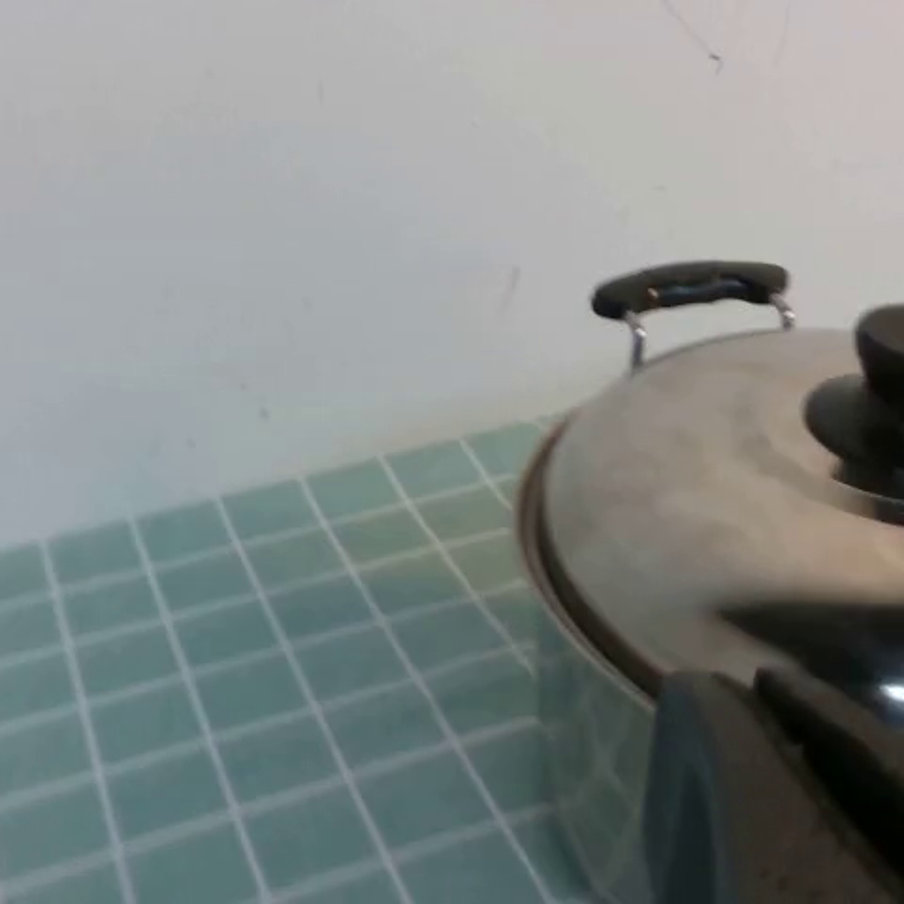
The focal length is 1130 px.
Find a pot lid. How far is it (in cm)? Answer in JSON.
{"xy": [705, 526], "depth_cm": 34.4}
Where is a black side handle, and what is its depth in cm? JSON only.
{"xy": [701, 281], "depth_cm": 50.1}
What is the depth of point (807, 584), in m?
0.322
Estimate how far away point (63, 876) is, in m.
0.455
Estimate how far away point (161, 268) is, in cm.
56.6
